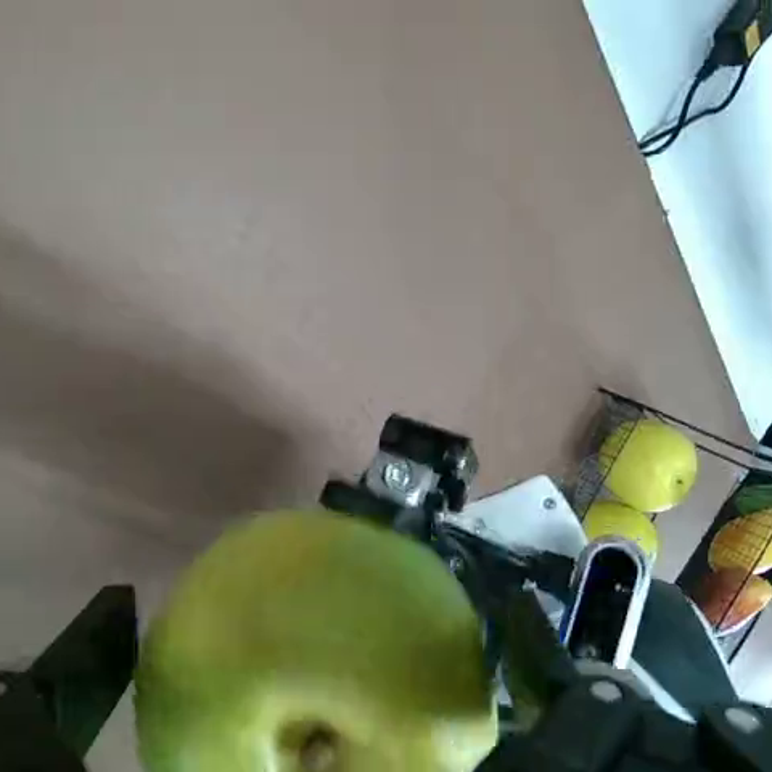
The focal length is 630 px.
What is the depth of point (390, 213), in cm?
50.0
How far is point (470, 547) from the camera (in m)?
0.226
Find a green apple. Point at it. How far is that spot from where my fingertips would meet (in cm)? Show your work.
Where the fingertips would meet: pixel (323, 597), depth ≈ 15.6 cm
Green apple: pixel (316, 644), depth ≈ 11.9 cm
Ahead = object depth - fingertip depth = 11.9 - 15.6 = -3.7 cm
Right of the fingertips ≈ 0.1 cm
Down from the fingertips ≈ -0.3 cm
Distance = sqrt(ahead^2 + right^2 + down^2) = sqrt((-3.7)^2 + 0.1^2 + (-0.3)^2) = 3.7 cm
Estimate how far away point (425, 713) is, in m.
0.118
